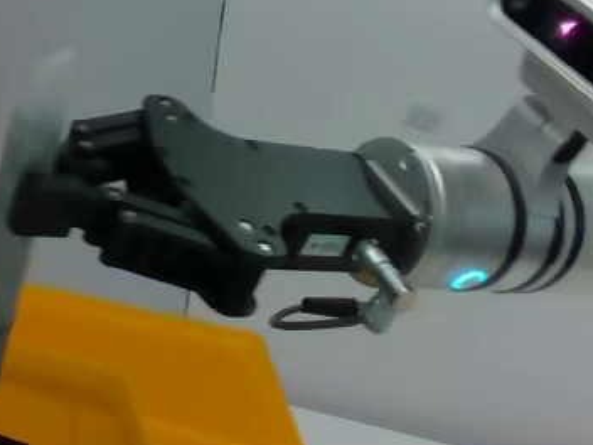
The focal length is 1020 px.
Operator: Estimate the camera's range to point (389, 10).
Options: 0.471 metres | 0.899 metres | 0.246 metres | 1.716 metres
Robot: 0.899 metres
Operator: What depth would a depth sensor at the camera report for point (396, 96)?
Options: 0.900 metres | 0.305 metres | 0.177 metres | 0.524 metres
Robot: 0.900 metres
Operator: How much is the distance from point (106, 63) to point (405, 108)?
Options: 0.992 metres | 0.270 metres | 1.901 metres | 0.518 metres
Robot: 0.270 metres
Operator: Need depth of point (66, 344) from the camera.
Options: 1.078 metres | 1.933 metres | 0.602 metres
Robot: 0.602 metres
